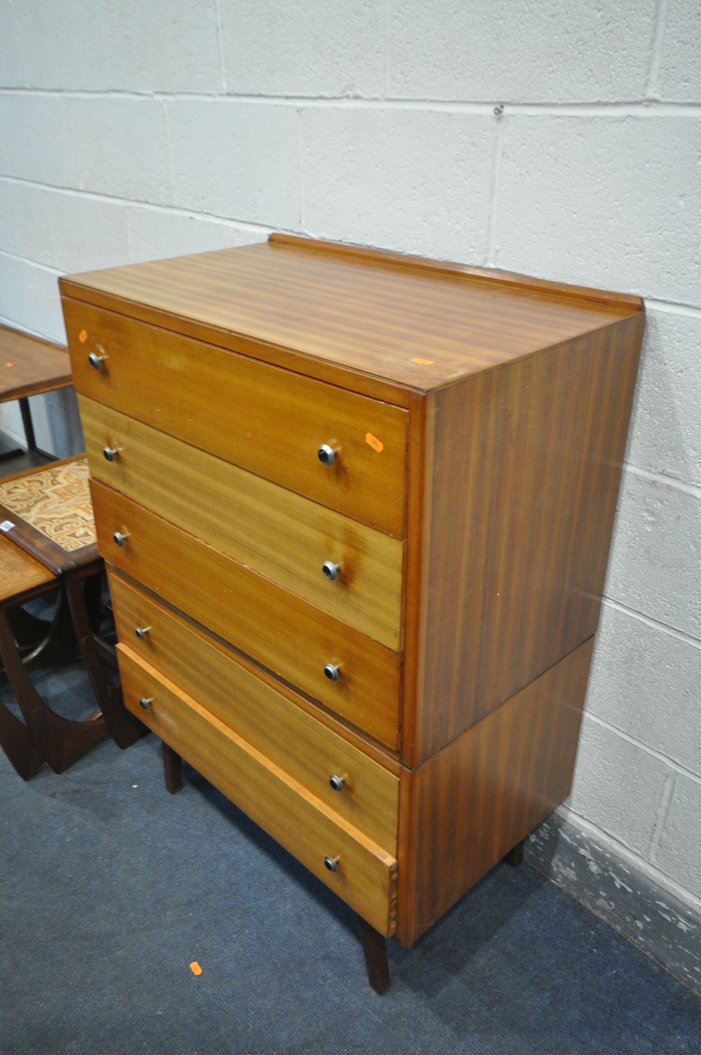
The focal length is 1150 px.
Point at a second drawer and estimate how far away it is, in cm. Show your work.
Pixel: (252, 519)
Edges: (81, 421), (398, 601)
Apparent span = √((398 − 81)² + (601 − 421)²) = 365 px
True span ≈ 58.1 cm
Depth = focal length × true span / apparent span = 1150 × 58.1 / 365 = 183.1 cm
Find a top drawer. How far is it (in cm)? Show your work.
Pixel: (247, 411)
Edges: (67, 329), (402, 481)
Apparent span = √((402 − 67)² + (481 − 329)²) = 368 px
True span ≈ 55.9 cm
Depth = focal length × true span / apparent span = 1150 × 55.9 / 368 = 174.7 cm
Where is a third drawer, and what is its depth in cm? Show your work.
Pixel: (254, 615)
Edges: (94, 507), (398, 710)
Apparent span = √((398 − 94)² + (710 − 507)²) = 366 px
True span ≈ 61.2 cm
Depth = focal length × true span / apparent span = 1150 × 61.2 / 366 = 192.3 cm
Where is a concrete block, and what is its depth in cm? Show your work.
Pixel: (399, 179)
Edges: (304, 162), (488, 196)
Apparent span = √((488 − 304)² + (196 − 162)²) = 187 px
True span ≈ 34.1 cm
Depth = focal length × true span / apparent span = 1150 × 34.1 / 187 = 209.7 cm
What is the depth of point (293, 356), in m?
1.625
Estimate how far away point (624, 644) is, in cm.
206.7
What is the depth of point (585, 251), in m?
1.861
